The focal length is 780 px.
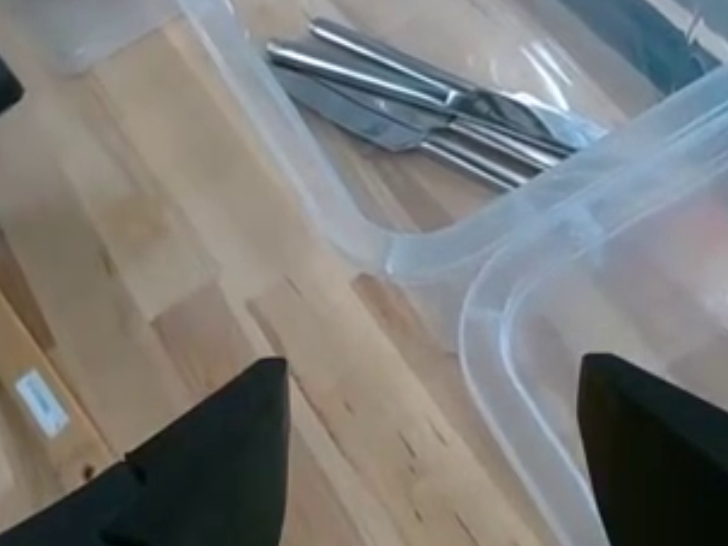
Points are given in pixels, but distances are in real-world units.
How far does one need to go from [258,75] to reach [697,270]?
0.710 ft

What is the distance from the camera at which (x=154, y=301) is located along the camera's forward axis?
390 millimetres

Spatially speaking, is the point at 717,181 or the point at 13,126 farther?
the point at 13,126

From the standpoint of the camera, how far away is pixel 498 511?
322 millimetres

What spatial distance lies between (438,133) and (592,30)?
4.03 inches

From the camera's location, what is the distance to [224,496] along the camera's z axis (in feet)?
0.242

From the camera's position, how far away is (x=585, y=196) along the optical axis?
0.695ft

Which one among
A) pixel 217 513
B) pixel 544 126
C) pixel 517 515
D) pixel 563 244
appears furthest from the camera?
pixel 544 126

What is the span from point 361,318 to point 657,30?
205 millimetres

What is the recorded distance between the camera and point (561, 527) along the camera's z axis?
0.584 feet

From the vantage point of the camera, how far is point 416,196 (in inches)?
15.29

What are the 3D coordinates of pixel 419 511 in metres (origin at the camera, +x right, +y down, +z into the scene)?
(0.023, 0.099, 0.328)

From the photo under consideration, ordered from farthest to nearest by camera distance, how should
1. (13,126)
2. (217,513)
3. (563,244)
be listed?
(13,126)
(563,244)
(217,513)

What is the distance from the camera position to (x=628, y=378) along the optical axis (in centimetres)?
9.6

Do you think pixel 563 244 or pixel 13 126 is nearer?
pixel 563 244

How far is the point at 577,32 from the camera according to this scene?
0.412 metres

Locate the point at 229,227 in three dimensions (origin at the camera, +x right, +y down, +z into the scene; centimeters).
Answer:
(-6.9, -2.4, 40.1)

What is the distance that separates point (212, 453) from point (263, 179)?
1.122ft

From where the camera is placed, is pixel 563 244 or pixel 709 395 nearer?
pixel 563 244

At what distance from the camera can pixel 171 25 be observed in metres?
0.467

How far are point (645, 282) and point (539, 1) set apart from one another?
0.570ft

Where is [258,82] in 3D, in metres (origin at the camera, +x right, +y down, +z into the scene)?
(-0.034, -0.061, 0.251)
